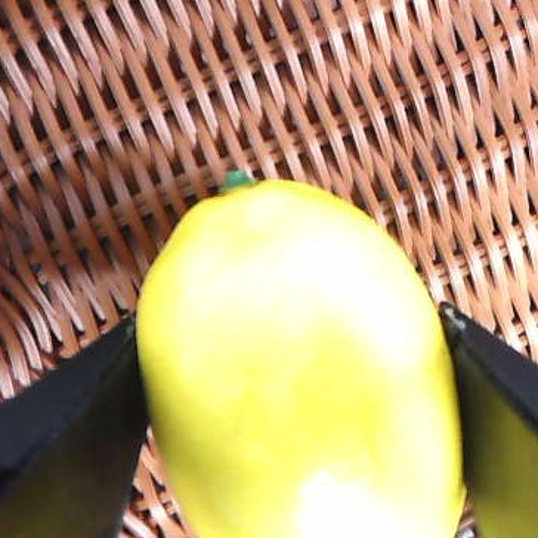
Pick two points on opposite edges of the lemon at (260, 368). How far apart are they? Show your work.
Real span ≈ 4.9 cm
Edges: (143, 376), (448, 356)
Span in the image = √((448 − 143)² + (376 − 356)²) = 306 px
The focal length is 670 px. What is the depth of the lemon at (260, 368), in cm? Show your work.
Depth = focal length × real span / span in the image = 670 × 4.9 / 306 = 10.7 cm
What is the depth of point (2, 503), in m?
0.075
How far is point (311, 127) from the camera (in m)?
0.155
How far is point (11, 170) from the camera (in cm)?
14.5
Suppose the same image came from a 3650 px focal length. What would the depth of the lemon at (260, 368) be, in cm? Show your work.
Depth = focal length × real span / span in the image = 3650 × 4.9 / 306 = 58.4 cm
